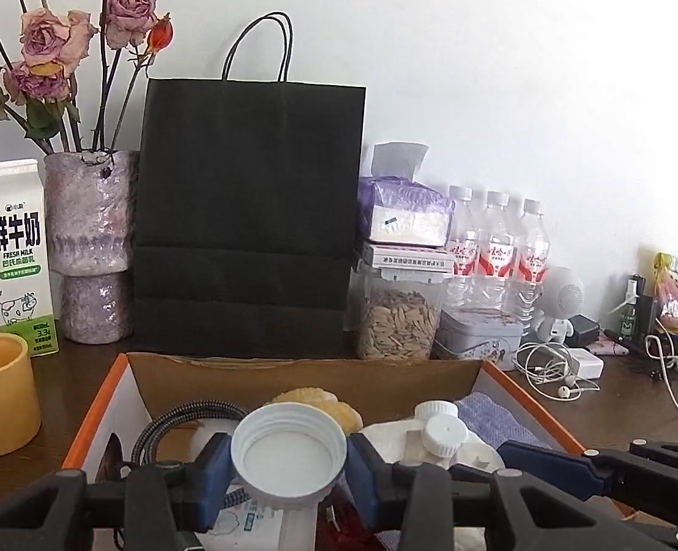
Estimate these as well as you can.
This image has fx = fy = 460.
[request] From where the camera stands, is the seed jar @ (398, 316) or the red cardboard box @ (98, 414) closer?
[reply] It's the red cardboard box.
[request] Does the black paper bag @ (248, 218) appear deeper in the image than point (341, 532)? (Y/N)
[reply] Y
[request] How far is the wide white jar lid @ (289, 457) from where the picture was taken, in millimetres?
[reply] Estimated at 147 millimetres.
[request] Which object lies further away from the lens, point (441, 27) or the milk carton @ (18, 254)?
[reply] I'd go with point (441, 27).
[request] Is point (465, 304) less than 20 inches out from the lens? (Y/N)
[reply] N
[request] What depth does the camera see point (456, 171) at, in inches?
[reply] Somewhere near 25.6 inches.
